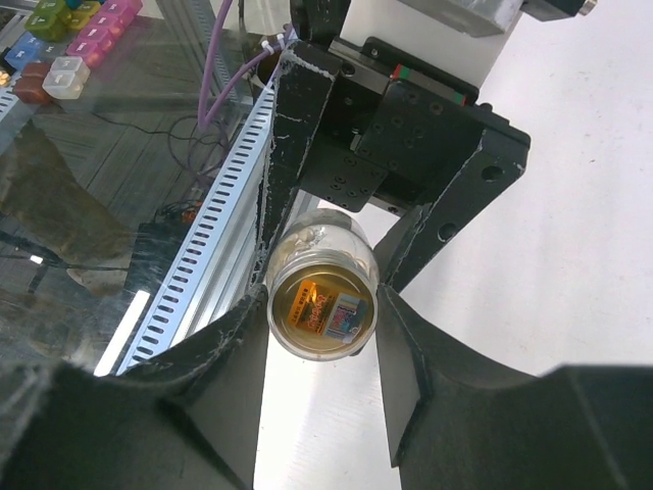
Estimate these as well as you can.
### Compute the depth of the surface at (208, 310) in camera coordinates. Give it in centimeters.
39.5 cm

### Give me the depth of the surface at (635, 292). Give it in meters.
0.366 m

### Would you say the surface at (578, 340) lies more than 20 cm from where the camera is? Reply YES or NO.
YES

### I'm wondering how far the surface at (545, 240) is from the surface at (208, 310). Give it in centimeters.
34.3 cm

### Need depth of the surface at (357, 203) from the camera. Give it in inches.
8.7 in

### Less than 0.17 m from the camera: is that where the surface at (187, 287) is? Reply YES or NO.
NO

